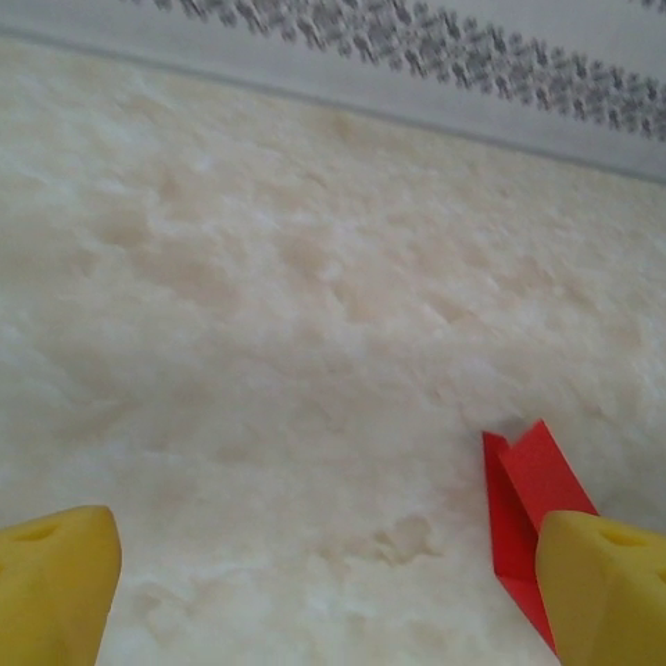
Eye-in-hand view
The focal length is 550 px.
How far forward along the approach axis does the red paper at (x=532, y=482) sit relative to the gripper's fingertips? Reply in plain English.

211 millimeters in the pointing direction.

Tell me if the red paper is further right than the fingers. Reply YES or NO.

YES

